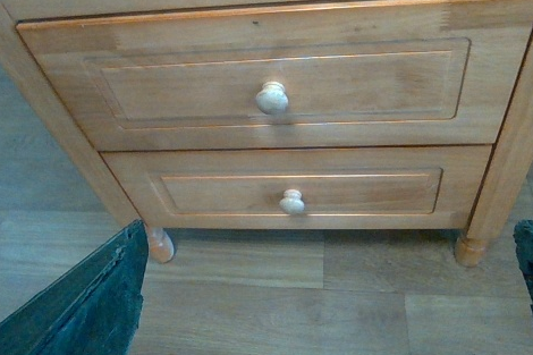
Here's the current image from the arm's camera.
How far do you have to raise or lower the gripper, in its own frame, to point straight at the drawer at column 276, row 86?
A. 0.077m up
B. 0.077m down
B.
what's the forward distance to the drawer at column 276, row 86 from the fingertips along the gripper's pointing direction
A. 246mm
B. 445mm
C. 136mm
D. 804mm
A.
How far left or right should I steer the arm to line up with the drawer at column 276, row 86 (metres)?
0.017m left.
